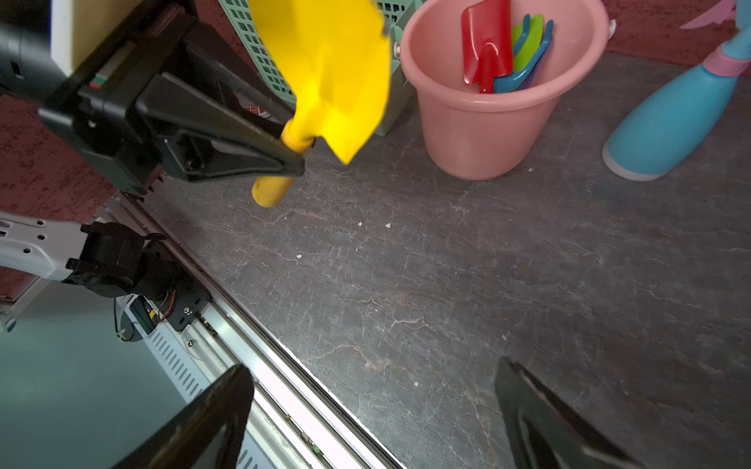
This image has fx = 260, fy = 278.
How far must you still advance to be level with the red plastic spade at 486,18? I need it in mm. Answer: Approximately 377 mm.
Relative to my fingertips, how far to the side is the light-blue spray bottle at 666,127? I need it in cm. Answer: Should be 35.1 cm right.
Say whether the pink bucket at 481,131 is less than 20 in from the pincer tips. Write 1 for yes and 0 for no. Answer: 1
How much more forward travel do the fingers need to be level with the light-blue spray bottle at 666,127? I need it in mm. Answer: Approximately 271 mm.
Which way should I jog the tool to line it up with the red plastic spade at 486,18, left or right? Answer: The red plastic spade at 486,18? right.
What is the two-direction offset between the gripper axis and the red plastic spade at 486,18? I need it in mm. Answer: Go 154 mm right and 168 mm up.
